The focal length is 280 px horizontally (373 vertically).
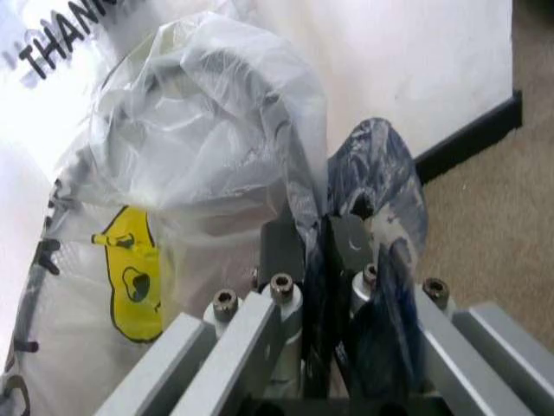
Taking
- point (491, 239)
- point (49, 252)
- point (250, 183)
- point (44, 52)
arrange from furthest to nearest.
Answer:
point (491, 239) > point (44, 52) > point (49, 252) > point (250, 183)

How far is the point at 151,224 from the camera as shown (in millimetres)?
182

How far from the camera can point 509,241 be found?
0.398m

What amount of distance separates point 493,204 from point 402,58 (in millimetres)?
228

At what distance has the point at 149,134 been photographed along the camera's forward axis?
6.70 inches

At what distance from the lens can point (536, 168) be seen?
439mm

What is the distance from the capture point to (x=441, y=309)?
79 mm

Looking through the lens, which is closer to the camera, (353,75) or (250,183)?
(250,183)

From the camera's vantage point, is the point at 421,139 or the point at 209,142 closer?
the point at 209,142

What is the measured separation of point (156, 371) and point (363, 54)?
0.445 m

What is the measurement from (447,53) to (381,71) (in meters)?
0.109

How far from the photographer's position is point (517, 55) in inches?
23.37

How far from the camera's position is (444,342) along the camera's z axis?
6.3cm

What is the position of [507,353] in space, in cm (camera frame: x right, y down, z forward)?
(5.2, 2.4, 6.1)

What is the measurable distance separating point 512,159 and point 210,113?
0.545m

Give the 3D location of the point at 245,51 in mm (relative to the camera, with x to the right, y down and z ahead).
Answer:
(-13, -52, 124)

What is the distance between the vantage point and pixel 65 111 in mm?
362

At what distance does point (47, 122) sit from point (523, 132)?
0.749 m

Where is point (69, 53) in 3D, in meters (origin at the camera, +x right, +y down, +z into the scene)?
(-0.252, -0.144, 0.341)

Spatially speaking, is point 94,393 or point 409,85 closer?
point 94,393

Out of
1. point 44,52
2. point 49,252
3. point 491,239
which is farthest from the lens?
point 491,239

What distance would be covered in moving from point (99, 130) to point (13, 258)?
512 mm

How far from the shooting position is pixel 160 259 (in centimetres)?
17.8
